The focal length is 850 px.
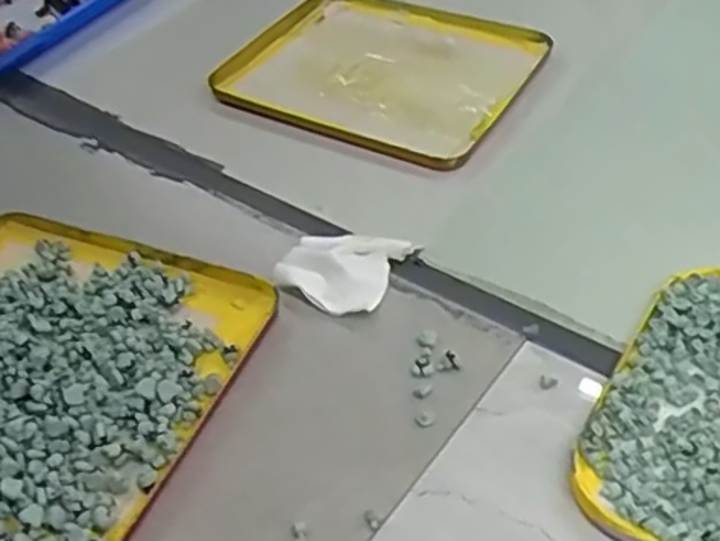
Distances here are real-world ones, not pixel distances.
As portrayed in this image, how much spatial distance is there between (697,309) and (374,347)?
19.7 cm

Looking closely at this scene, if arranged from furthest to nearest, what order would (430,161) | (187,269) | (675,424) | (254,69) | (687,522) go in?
(254,69) → (430,161) → (187,269) → (675,424) → (687,522)

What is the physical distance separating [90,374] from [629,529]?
318 mm

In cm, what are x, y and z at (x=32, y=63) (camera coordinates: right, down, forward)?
(-32.0, -20.3, 82.5)

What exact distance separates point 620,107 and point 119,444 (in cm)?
51.3

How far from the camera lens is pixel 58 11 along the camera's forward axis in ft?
2.964

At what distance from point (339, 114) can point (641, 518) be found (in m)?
0.432

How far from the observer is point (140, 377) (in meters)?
0.507

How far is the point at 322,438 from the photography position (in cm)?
48.3

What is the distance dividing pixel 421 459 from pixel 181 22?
0.657 metres

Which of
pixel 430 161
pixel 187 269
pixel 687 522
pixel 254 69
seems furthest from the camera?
pixel 254 69

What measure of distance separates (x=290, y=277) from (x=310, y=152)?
0.179 m

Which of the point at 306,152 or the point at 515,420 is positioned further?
the point at 306,152

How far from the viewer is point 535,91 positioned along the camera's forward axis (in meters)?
0.727

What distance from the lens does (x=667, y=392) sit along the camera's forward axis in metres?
0.486

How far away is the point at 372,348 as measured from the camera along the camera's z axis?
53.3cm

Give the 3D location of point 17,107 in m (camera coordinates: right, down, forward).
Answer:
(-0.322, -0.153, 0.794)

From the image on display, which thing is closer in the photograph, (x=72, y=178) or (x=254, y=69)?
(x=72, y=178)

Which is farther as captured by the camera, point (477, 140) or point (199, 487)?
point (477, 140)

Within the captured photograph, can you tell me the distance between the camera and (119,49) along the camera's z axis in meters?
0.874

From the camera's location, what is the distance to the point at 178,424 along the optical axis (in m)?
0.487

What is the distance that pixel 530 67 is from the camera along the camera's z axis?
0.746 meters

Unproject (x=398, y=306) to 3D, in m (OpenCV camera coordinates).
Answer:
(0.025, 0.023, 0.559)
